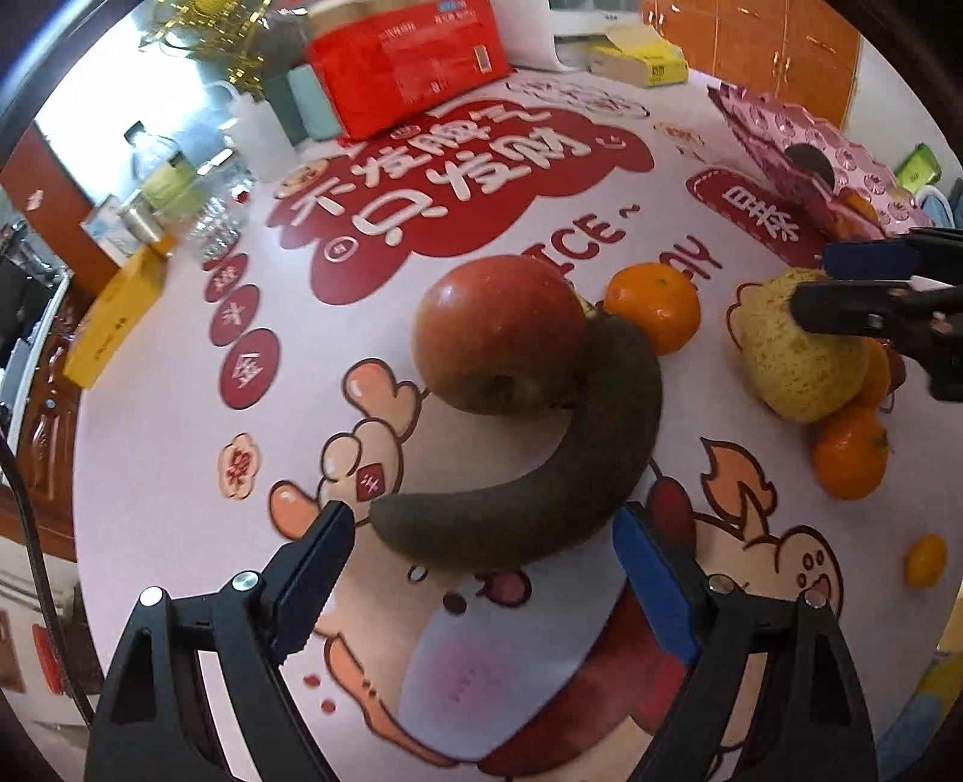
Question: A graduated filter darkens the photo progressively toward its top edge. Which of the red apple or the blackened banana gets darkened more?
Answer: The red apple.

Question: In OpenGL-style texture coordinates with v = 0 at the bottom of the image, which has the greater v, the blackened banana or the red apple?
Answer: The red apple.

